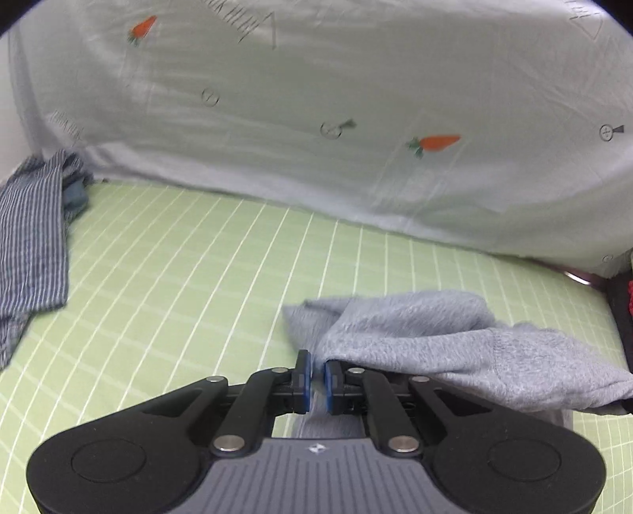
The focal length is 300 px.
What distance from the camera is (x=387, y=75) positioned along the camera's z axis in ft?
0.879

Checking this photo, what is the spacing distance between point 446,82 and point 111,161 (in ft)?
1.951

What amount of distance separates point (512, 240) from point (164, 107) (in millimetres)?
612

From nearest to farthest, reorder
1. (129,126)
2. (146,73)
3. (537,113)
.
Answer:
(537,113) < (146,73) < (129,126)

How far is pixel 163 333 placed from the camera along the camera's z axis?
0.269 meters

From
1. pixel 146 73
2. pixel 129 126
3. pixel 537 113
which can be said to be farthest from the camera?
pixel 129 126

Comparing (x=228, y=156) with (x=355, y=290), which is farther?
(x=228, y=156)

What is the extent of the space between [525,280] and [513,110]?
280 millimetres

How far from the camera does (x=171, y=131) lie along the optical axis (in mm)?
400

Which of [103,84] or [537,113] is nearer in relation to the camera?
[537,113]

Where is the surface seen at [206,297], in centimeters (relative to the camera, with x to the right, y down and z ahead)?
(-11.8, 1.5, 30.9)

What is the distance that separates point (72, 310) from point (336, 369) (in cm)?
33.6

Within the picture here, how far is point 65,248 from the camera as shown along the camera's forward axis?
327 millimetres

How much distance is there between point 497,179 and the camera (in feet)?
1.127

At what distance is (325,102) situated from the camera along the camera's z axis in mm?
321

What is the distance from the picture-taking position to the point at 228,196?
1.473ft

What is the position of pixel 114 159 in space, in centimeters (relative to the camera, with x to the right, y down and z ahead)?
(-39.6, -24.7, 44.9)

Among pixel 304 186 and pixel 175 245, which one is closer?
pixel 175 245

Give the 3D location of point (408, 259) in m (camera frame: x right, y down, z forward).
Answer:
(0.131, -0.033, 0.392)

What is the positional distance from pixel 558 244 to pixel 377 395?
50.8 centimetres

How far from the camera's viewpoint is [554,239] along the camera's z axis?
0.369 meters

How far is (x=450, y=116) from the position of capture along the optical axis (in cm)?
29.1

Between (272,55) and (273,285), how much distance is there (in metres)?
0.283
